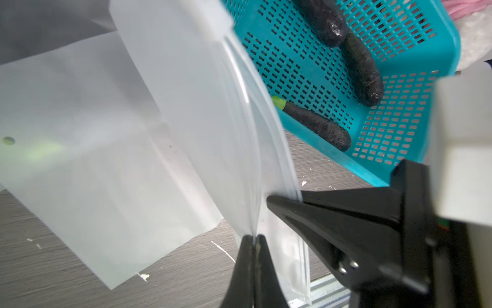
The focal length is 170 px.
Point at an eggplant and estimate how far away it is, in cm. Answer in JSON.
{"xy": [317, 125], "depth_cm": 26.9}
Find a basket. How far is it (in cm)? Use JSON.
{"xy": [292, 66], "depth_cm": 28.4}
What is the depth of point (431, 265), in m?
0.077
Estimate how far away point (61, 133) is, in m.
0.188
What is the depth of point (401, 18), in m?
0.271
